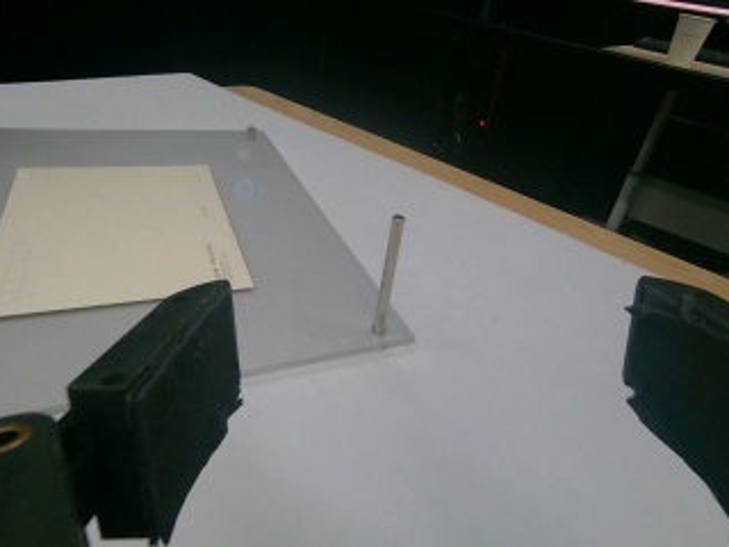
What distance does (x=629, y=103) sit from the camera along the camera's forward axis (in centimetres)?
158.6

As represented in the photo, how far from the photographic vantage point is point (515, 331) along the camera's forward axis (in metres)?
0.286

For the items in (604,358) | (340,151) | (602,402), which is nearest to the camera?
(602,402)

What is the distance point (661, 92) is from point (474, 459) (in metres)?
1.617

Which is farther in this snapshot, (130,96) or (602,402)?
(130,96)

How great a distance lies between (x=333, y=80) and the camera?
1622 millimetres

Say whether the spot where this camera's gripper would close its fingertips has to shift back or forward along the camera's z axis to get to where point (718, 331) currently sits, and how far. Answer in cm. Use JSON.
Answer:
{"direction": "back", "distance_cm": 4.1}

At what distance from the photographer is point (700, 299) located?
8.0 cm

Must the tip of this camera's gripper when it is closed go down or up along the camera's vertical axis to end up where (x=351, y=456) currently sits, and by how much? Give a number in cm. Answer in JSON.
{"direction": "down", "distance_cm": 6.7}

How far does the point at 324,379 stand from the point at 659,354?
0.170m

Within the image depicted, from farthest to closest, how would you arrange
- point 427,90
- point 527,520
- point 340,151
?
point 427,90 > point 340,151 > point 527,520

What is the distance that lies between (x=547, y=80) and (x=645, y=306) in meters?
1.908

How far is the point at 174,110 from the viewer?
53.6 centimetres

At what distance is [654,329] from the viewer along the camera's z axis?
8.3 cm

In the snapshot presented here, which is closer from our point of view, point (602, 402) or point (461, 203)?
point (602, 402)

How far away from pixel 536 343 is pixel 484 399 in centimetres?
6.3

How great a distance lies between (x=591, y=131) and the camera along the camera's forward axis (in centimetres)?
169.1

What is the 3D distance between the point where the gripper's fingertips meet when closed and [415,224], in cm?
27.8

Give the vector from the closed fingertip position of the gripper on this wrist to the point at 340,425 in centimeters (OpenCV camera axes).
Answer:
(-2.4, 5.8, 10.1)

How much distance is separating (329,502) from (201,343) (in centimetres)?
12.7

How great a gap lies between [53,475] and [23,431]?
0.035 ft

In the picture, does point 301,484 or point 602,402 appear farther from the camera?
point 602,402

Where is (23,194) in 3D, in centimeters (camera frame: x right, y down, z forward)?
(-22.6, -5.2, 33.8)

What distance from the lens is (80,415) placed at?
6.2 centimetres

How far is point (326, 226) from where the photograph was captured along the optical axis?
1.181ft

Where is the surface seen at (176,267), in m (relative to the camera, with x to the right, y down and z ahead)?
(-0.109, -0.003, 0.292)

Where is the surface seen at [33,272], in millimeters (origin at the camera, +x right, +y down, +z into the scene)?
(-177, -1, 271)
